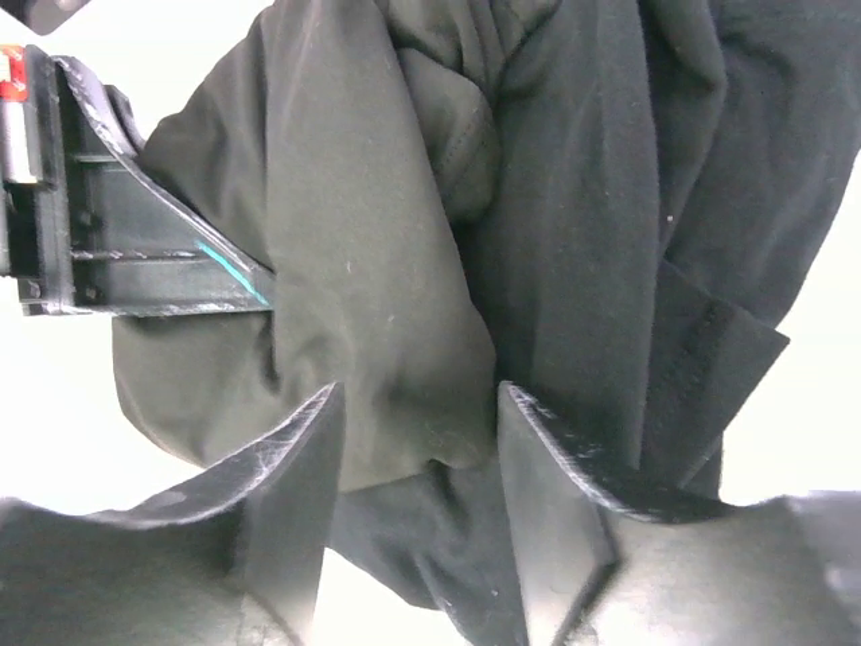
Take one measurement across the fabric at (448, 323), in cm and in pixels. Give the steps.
Actual size ≈ 24.7 cm
Endpoints: (116, 323), (776, 323)
Apparent size = 776 - 116 = 660 px
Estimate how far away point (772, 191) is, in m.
0.150
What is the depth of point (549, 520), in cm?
8.5
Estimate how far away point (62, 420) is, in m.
0.501
